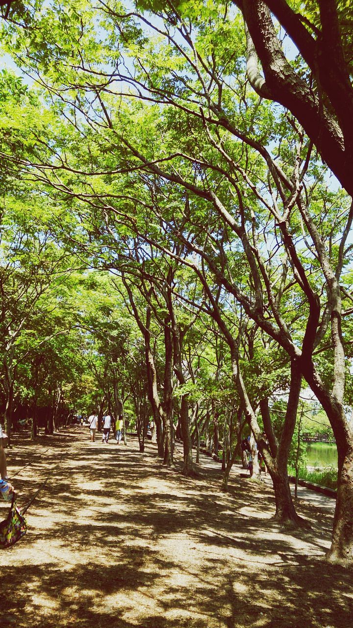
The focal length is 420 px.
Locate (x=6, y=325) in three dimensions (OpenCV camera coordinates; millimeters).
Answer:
(-7104, 482, 17734)

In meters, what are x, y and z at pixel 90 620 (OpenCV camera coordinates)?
(-0.75, 2.69, 3.72)

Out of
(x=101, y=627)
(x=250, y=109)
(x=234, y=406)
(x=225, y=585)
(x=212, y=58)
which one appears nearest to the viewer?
(x=101, y=627)

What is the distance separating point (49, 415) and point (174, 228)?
32.0 metres

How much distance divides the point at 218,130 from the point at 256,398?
6.25 m

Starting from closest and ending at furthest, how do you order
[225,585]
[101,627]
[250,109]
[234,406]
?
[101,627] < [225,585] < [250,109] < [234,406]

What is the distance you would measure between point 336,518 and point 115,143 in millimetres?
7906

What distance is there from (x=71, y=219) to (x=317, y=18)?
862 cm

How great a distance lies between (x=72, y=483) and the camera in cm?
1127

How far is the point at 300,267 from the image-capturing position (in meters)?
5.71

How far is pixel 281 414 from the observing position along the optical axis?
23.7m

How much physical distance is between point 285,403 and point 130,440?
74.4 ft

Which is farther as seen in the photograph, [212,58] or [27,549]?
[212,58]

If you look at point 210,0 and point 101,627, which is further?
point 210,0

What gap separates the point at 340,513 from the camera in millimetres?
6527

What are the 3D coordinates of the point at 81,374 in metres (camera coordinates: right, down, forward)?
(-8.24, 5.22, 36.84)

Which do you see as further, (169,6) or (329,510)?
(329,510)

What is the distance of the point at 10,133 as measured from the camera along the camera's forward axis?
843 cm

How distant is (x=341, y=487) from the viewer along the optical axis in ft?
21.5

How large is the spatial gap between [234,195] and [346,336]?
5.43 metres

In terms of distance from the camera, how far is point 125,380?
32531 mm

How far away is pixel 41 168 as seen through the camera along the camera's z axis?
21.7 feet

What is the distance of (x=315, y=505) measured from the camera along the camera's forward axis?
1423cm
